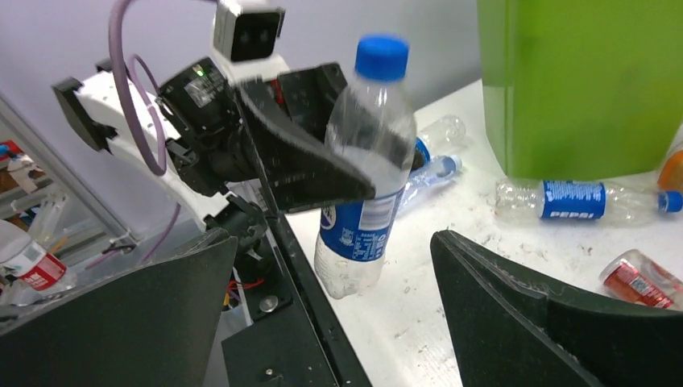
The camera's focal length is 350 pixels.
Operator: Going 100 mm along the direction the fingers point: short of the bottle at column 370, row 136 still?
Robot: No.
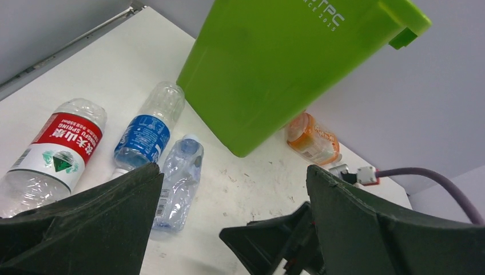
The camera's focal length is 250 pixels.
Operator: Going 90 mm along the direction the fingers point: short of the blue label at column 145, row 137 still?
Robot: Yes.
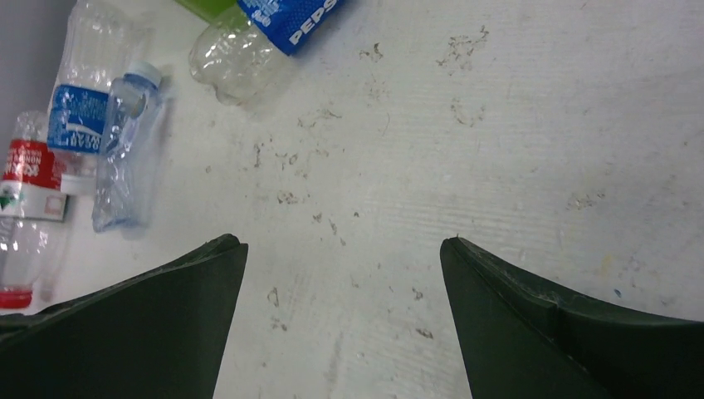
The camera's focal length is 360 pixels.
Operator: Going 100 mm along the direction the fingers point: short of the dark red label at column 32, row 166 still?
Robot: Yes.
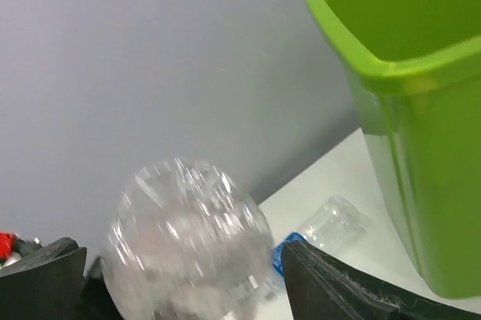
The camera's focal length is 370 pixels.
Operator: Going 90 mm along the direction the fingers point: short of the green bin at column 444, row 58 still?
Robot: Yes.
